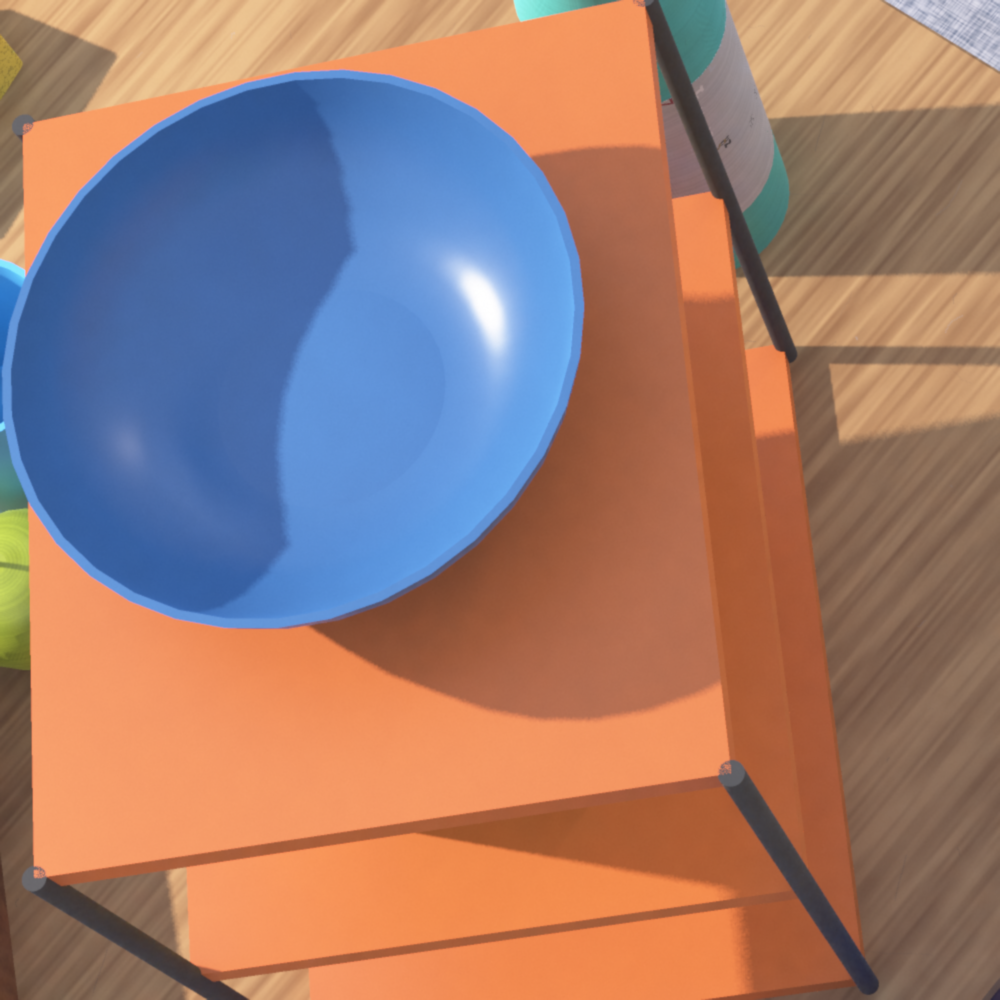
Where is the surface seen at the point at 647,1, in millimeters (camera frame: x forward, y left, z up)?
(975, -49, 166)

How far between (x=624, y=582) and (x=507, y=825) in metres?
0.163

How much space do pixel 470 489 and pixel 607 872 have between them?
0.573 feet

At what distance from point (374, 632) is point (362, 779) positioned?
4.8 centimetres

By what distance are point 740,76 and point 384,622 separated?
13.64 inches

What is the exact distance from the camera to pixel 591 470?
0.917 meters

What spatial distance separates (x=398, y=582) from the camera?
865 mm

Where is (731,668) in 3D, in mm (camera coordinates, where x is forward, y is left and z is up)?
(1032, -82, -59)

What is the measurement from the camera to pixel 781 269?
1256 mm

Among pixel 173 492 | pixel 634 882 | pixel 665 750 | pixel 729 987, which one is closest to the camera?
pixel 665 750

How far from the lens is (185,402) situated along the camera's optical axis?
958mm

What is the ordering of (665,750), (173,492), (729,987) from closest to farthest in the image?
(665,750) < (173,492) < (729,987)

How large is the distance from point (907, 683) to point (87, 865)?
39.4cm

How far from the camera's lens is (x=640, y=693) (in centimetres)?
88.6

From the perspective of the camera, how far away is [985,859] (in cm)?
114.0

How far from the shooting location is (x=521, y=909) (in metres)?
1.020

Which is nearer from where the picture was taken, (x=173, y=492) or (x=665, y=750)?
(x=665, y=750)

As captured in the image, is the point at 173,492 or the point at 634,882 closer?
the point at 173,492

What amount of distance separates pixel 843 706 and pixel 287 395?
329 mm

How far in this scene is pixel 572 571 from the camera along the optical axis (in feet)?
2.974

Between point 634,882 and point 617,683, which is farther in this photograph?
point 634,882

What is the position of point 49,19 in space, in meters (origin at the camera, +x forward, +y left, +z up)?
(1.403, 0.216, 0.230)

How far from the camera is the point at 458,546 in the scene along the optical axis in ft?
2.836
